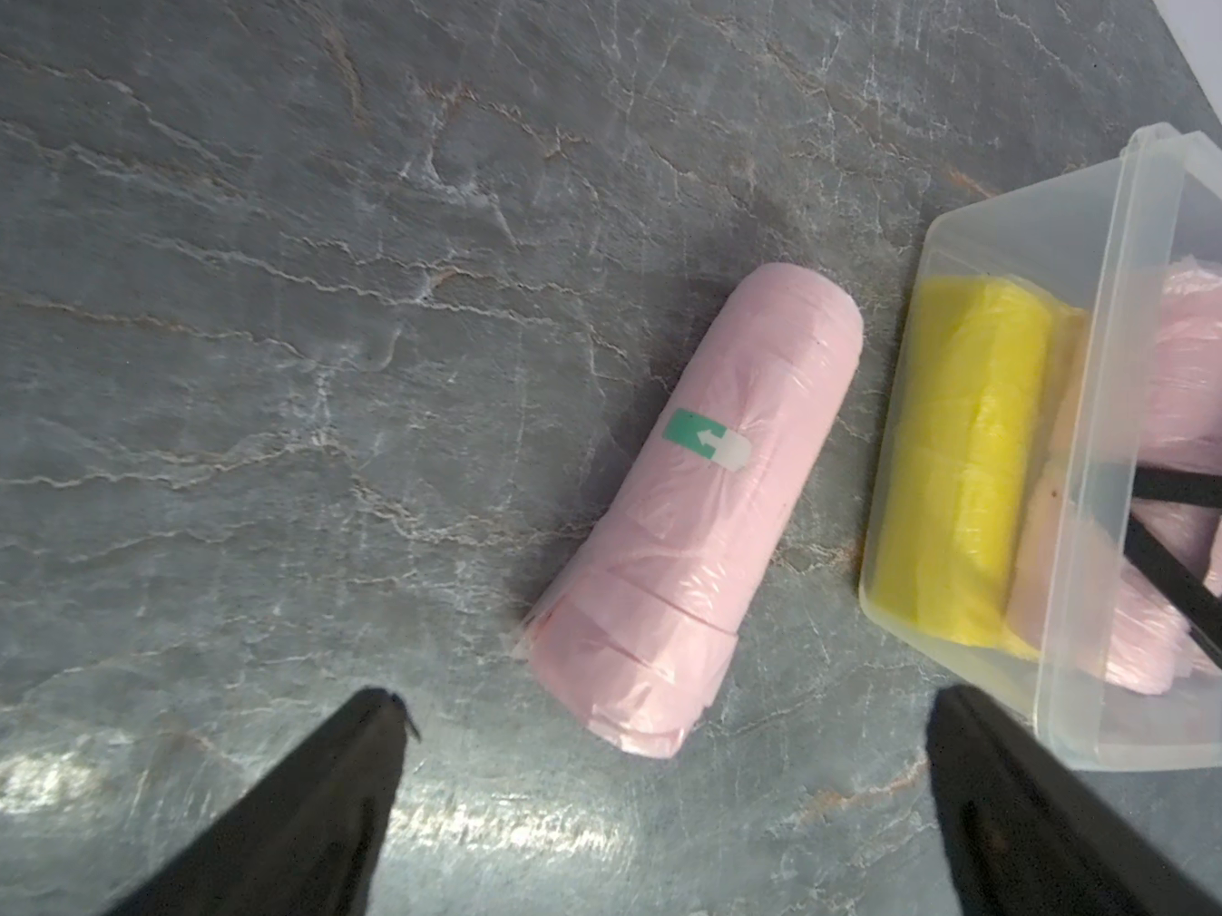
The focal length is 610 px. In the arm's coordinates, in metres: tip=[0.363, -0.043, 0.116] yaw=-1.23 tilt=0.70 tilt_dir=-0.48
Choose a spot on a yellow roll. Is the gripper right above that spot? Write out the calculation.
Yellow roll: at (965, 460)
Where the gripper would land: (474, 549)
Error right in the image ~ 0.172 m
Error up in the image ~ 0.018 m
Image right, in the arm's axes = (cos(yaw), sin(yaw)) = (cos(-1.23), sin(-1.23)) = (0.334, -0.942)
Image up, in the arm's axes = (-sin(yaw), cos(yaw)) = (0.942, 0.334)
Move = error right * image right + error up * image up = 0.172 * (0.334, -0.942) + 0.018 * (0.942, 0.334) = (0.074, -0.156) m
New position = tip + move = (0.363, -0.043) + (0.074, -0.156) = (0.437, -0.199) m
Length of the move = sqrt(0.074**2 + (-0.156)**2) = 0.173 m
Lined up (within 0.02 m)? 0.173 >= 0.02, so no
